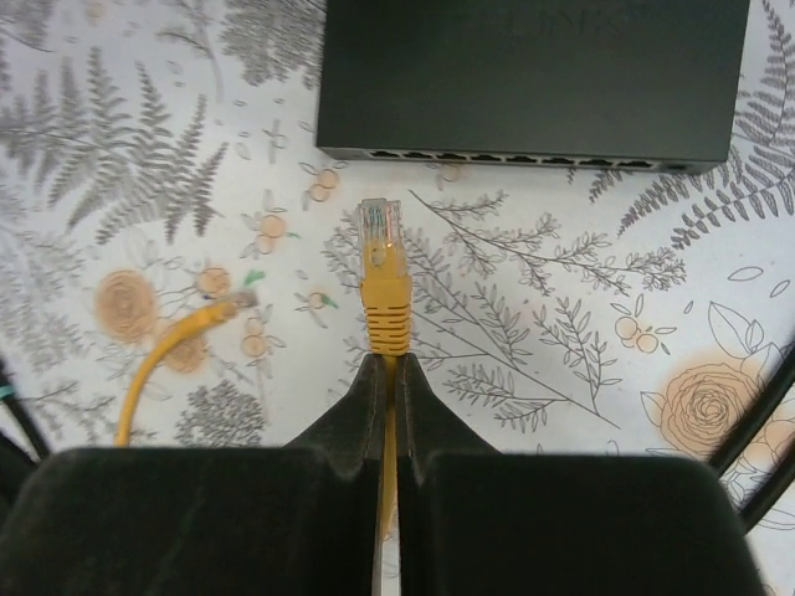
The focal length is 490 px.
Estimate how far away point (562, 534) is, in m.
0.031
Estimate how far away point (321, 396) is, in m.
0.241
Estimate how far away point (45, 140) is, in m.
0.271
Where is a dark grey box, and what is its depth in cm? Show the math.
Position in the image: (603, 83)
Edges: (322, 86), (735, 86)
Size in the image = 735 - 322 = 413 px
Physical size ≈ 15.6 cm
Distance from the camera = focal length × physical size / size in the image = 490 × 15.6 / 413 = 18.5 cm
